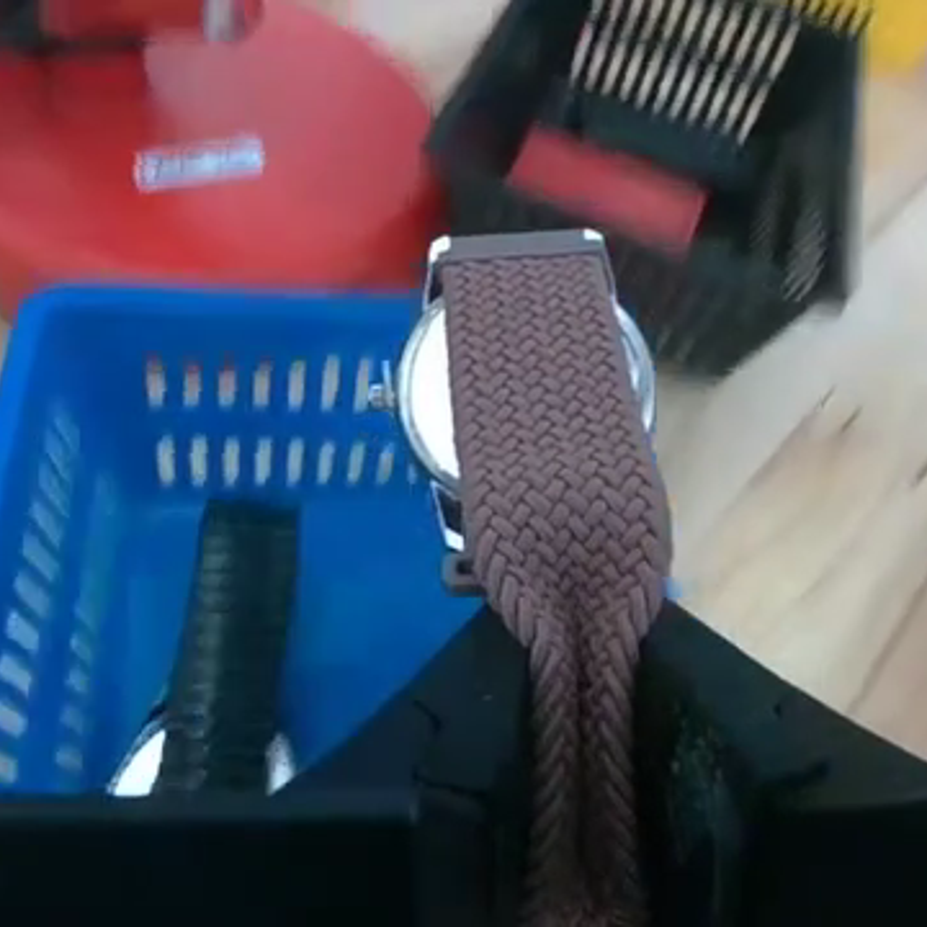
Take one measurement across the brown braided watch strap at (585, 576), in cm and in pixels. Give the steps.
True span ≈ 2.0 cm
Opposite edges: (483, 588), (667, 568)
Span in pixels = sqrt((667 - 483)^2 + (588 - 568)^2) = 185 px
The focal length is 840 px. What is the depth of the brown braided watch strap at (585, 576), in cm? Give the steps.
Distance from the camera = focal length * true span / span in pixels = 840 * 2.0 / 185 = 9.1 cm
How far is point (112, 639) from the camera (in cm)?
17.3
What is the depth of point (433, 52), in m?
0.321
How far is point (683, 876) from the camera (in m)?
0.074
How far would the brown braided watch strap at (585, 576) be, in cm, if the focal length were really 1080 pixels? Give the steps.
Distance from the camera = focal length * true span / span in pixels = 1080 * 2.0 / 185 = 11.7 cm
